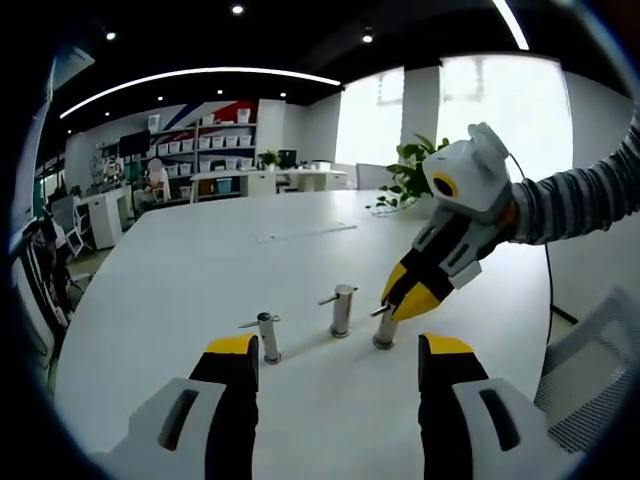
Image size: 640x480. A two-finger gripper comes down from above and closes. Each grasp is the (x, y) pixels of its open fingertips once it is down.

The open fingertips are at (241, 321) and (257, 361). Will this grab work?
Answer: Yes

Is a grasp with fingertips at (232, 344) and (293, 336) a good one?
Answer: Yes

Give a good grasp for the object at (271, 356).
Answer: [[222, 339], [303, 339]]

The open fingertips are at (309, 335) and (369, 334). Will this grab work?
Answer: No

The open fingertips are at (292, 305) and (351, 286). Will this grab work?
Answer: No

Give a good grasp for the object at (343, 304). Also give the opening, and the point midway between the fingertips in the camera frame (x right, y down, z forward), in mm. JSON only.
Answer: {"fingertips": [[310, 311], [363, 312]], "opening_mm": 59, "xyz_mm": [4, 74, 228]}

